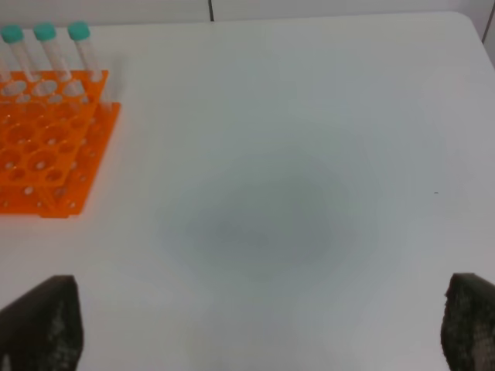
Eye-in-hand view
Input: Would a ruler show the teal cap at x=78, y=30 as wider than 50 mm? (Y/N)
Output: N.
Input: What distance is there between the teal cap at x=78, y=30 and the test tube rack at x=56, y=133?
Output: 104 mm.
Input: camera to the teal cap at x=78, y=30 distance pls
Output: 468 mm.
